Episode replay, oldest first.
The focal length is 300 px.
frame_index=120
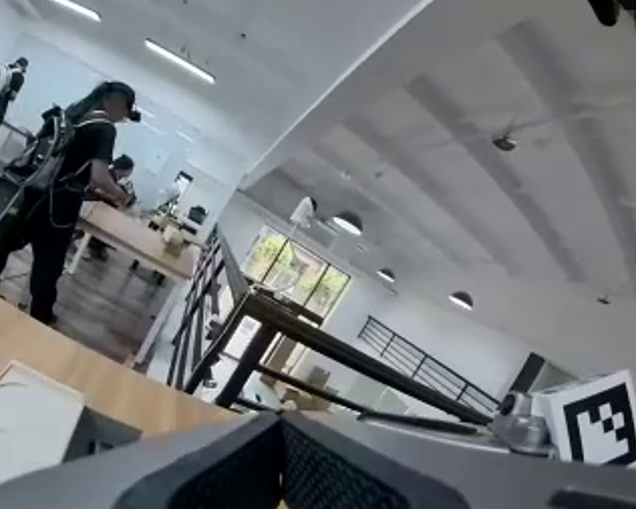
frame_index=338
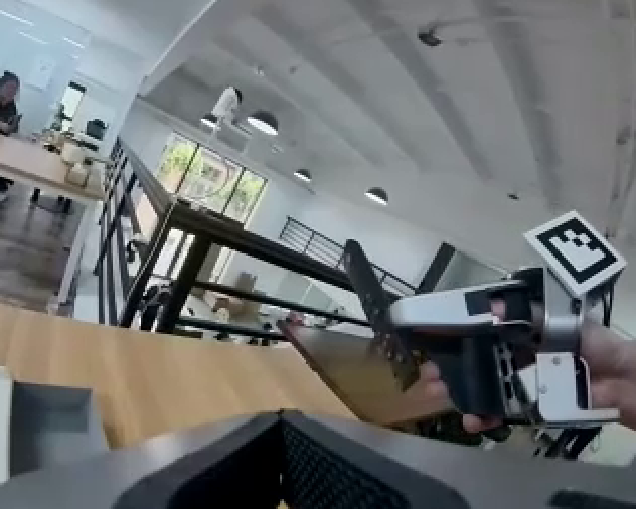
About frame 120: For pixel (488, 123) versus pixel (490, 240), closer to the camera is pixel (488, 123).
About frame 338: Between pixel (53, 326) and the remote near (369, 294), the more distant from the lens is pixel (53, 326).
